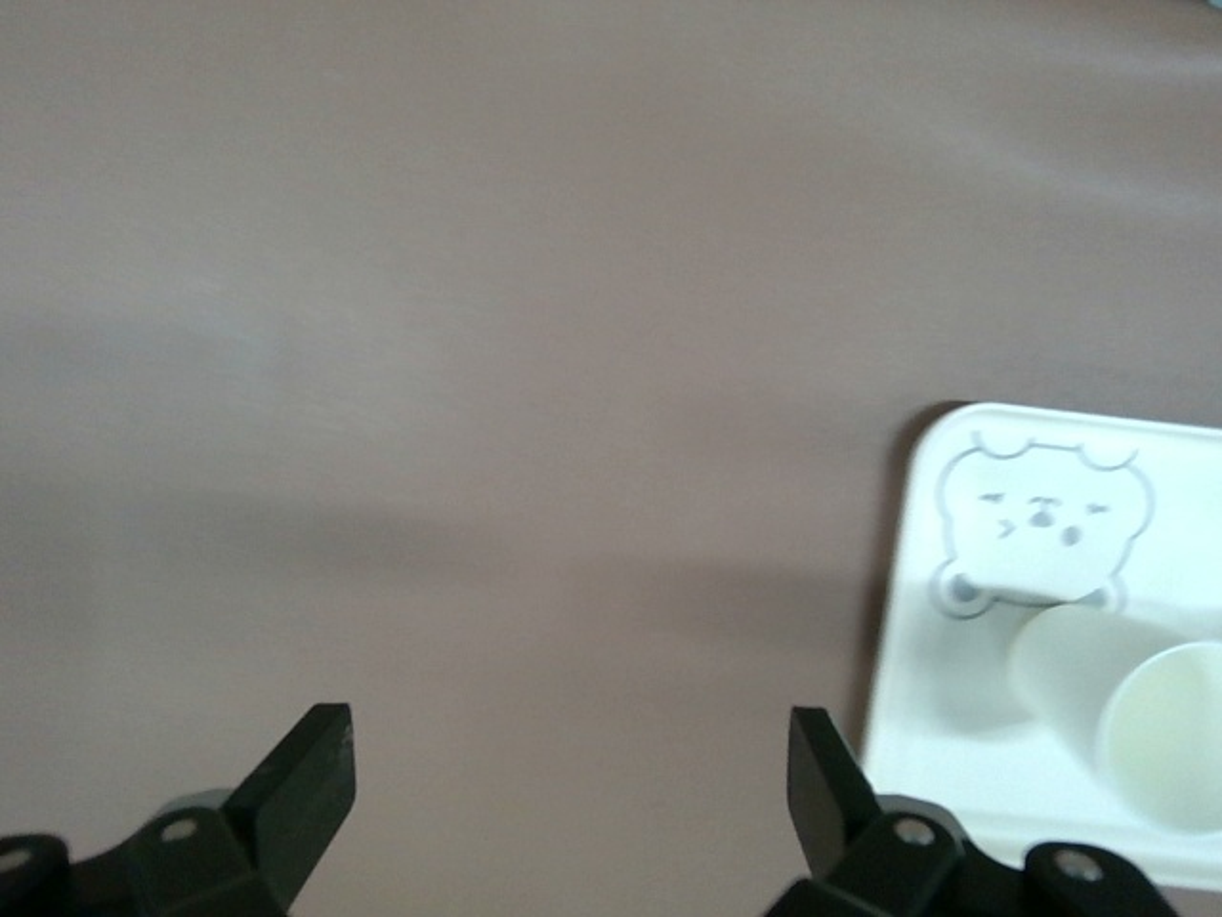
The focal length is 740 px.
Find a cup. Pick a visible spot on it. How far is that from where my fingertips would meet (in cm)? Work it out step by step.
Where the fingertips would meet: at (570, 746), depth ≈ 16.4 cm
Cup: at (1121, 686), depth ≈ 26.9 cm
Ahead = object depth − fingertip depth = 26.9 − 16.4 = 10.5 cm
Right of the fingertips ≈ 19.6 cm
Down from the fingertips ≈ 1.9 cm
Straight-line distance = √(ahead² + right² + down²) = √(10.5² + 19.6² + 1.9²) = 22.3 cm
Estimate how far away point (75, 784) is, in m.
0.36
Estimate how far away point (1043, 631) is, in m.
0.33
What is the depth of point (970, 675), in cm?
35.4
